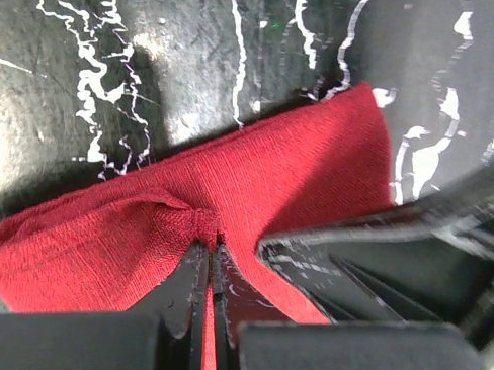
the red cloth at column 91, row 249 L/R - Left
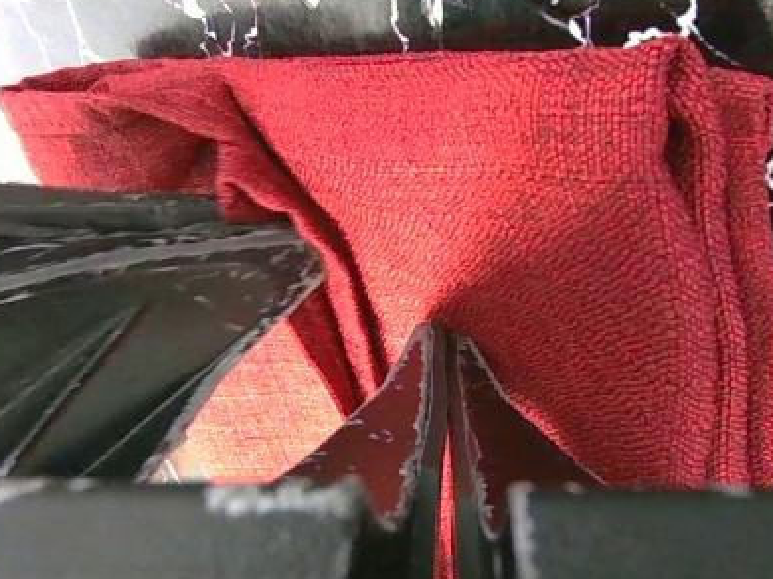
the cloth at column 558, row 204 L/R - Right
